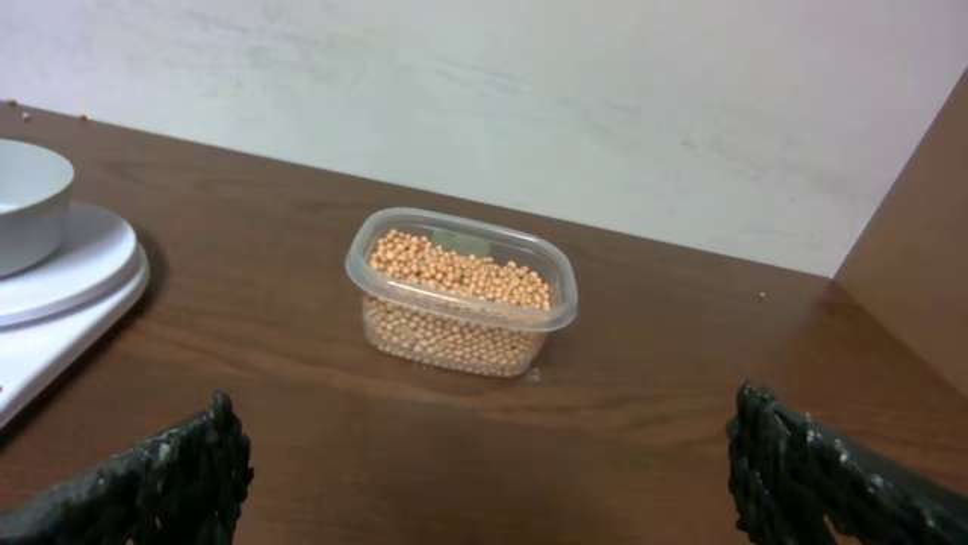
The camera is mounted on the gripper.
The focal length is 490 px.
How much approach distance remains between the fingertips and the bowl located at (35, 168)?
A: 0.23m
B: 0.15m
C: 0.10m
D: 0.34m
A
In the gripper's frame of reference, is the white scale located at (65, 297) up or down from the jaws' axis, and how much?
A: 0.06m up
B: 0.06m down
B
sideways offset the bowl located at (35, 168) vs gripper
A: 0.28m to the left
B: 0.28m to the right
A
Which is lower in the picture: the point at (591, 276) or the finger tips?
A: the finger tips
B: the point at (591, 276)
A
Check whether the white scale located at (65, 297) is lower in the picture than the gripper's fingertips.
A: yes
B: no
B
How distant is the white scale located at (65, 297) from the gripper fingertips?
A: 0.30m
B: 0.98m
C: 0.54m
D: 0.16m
A
